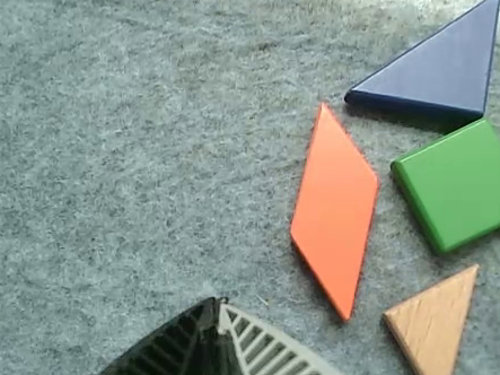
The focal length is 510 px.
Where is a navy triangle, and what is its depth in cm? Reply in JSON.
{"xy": [440, 77], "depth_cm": 17.6}
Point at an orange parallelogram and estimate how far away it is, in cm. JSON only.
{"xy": [338, 192], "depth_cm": 17.1}
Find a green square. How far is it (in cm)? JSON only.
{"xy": [463, 186], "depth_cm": 16.9}
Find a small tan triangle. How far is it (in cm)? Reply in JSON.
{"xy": [424, 323], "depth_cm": 16.4}
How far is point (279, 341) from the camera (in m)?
0.111
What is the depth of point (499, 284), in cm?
17.3
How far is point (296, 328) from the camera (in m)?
0.175
